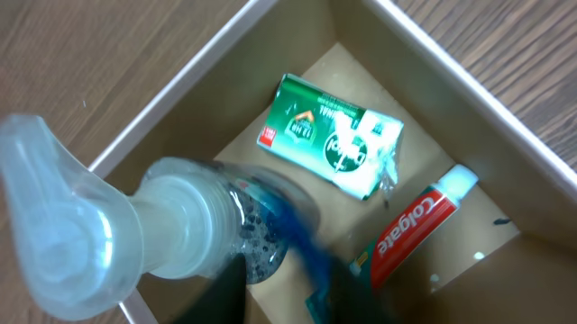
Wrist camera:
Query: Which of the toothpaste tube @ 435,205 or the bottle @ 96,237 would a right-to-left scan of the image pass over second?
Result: the bottle
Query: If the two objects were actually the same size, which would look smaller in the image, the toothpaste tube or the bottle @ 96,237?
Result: the toothpaste tube
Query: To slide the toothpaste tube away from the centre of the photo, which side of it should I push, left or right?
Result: left
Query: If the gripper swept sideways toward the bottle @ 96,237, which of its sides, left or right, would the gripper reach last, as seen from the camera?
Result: left
